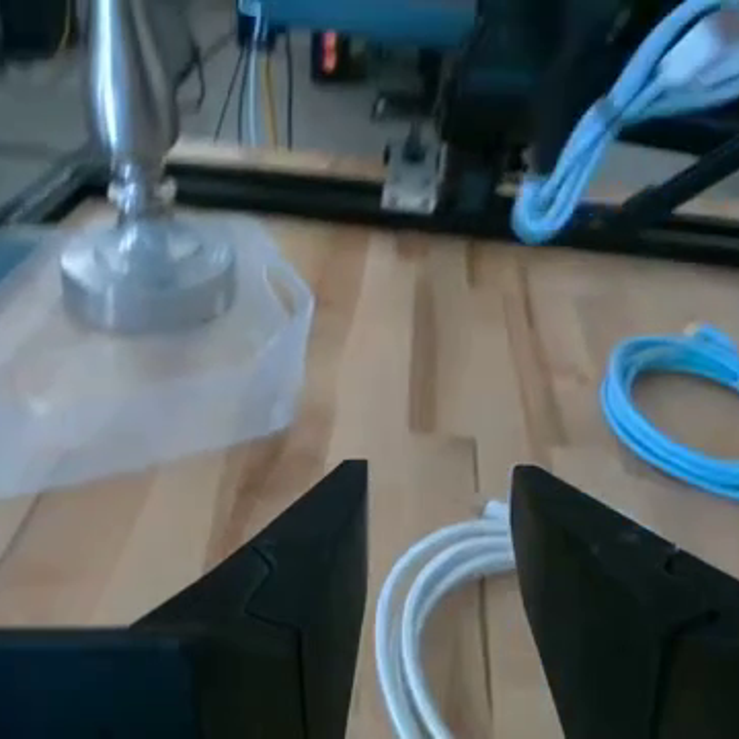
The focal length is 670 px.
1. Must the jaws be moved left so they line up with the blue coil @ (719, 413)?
no
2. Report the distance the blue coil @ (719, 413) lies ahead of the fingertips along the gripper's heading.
318 millimetres
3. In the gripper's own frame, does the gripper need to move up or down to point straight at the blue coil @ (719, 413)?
down
